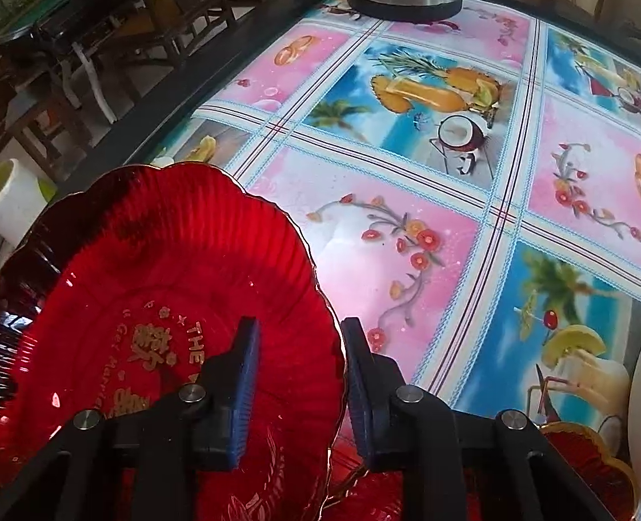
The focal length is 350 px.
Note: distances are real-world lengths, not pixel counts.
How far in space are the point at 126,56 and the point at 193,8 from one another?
15.15 inches

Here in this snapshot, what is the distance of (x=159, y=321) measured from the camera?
6.59 inches

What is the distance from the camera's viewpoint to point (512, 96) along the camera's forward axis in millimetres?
210

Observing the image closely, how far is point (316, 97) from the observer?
226mm

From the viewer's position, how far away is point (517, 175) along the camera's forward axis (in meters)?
0.18

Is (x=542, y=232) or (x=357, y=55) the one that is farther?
(x=357, y=55)

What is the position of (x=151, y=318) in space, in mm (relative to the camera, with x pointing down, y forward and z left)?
(31, 169, 88)

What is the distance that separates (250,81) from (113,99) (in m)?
1.88

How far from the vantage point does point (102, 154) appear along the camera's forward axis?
23.1 cm

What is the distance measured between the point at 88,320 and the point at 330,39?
0.28m

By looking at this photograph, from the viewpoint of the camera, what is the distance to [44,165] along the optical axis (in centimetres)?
113.9

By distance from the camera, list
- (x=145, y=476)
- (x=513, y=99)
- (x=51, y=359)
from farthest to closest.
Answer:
(x=513, y=99), (x=51, y=359), (x=145, y=476)

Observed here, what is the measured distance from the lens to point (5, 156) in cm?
163.0

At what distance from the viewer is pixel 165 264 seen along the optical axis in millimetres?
181

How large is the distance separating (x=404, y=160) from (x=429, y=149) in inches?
0.74

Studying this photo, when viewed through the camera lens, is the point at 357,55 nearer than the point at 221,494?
No

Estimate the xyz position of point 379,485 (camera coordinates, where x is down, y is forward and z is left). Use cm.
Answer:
(8.7, 11.5, -2.4)

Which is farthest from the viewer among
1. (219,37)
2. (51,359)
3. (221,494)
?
(219,37)

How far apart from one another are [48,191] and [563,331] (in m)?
1.56

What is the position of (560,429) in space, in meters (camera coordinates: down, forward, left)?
(0.076, 0.117, -0.108)

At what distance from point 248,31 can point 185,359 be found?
1.000ft

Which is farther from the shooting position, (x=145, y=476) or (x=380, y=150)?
(x=380, y=150)

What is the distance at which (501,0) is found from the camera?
11.21 inches
